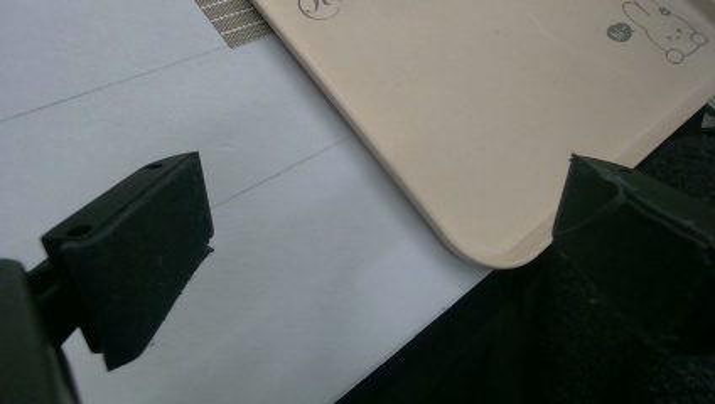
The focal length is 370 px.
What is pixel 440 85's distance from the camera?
0.791 feet

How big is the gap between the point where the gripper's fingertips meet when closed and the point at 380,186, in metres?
0.096

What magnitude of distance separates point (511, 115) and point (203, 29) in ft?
0.672

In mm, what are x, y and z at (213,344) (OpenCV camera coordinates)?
(-61, 60, 153)

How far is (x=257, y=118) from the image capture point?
0.676ft

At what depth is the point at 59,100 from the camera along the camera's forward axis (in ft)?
0.611

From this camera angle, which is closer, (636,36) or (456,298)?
(456,298)

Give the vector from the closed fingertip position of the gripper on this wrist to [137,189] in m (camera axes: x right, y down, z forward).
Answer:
(-0.047, 0.002, -0.037)

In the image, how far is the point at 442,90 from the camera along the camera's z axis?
23.9 centimetres

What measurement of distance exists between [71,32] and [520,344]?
29.5 centimetres

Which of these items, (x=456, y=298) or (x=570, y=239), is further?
(x=456, y=298)

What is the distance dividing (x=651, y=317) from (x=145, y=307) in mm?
90

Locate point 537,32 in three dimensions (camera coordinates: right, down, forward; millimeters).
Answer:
(140, -133, 284)

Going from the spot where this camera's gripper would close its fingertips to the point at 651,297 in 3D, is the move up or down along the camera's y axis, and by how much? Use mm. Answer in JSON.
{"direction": "down", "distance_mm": 21}

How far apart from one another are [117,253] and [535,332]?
0.623 ft

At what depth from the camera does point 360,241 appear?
7.35 inches

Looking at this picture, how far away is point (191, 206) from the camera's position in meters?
0.082

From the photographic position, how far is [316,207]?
0.190 metres

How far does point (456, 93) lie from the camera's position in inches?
9.48

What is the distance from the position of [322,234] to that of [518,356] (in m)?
0.114

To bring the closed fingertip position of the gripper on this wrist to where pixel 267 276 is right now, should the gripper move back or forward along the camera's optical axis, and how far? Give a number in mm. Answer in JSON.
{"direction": "forward", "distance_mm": 62}

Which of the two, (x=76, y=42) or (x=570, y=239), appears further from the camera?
(x=76, y=42)

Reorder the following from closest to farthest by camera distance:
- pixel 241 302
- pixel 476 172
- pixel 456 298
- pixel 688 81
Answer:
pixel 241 302 < pixel 456 298 < pixel 476 172 < pixel 688 81

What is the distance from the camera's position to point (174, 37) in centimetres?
21.8

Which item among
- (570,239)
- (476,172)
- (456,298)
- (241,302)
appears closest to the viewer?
(570,239)

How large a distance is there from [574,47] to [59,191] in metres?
0.349

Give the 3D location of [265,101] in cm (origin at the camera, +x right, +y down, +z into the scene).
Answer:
(-5.3, -5.8, 21.2)
